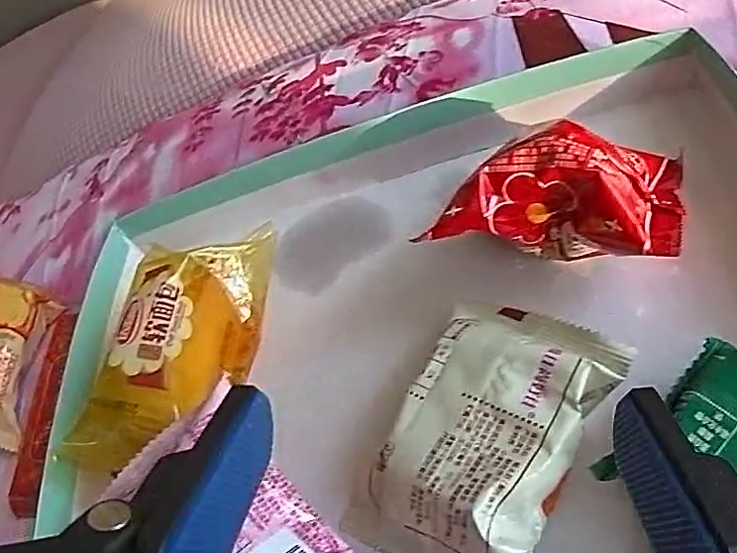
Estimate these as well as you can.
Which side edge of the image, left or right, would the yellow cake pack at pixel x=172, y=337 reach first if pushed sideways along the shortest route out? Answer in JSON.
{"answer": "left"}

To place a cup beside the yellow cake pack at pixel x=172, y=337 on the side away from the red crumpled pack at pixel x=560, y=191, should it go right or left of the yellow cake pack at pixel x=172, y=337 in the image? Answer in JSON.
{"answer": "left"}

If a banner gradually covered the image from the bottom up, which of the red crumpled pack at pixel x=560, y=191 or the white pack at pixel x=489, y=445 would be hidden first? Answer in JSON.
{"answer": "the white pack"}

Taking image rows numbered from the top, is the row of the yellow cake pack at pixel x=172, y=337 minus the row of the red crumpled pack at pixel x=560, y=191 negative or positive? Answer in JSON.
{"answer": "positive"}

